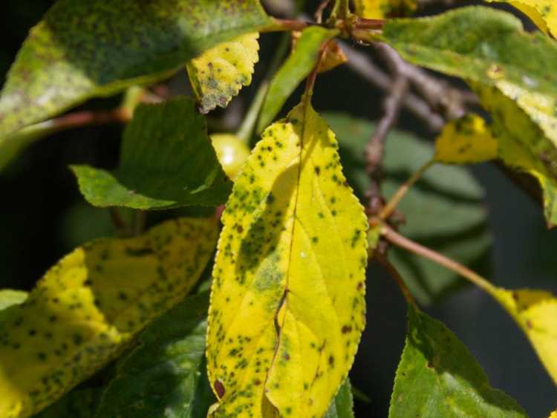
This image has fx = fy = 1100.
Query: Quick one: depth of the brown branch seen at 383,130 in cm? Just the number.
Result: 30.3
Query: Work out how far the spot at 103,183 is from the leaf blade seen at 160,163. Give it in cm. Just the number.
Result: 1.3
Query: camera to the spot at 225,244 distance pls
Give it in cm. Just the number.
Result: 19.8
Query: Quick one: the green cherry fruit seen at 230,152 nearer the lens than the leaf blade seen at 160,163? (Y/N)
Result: N
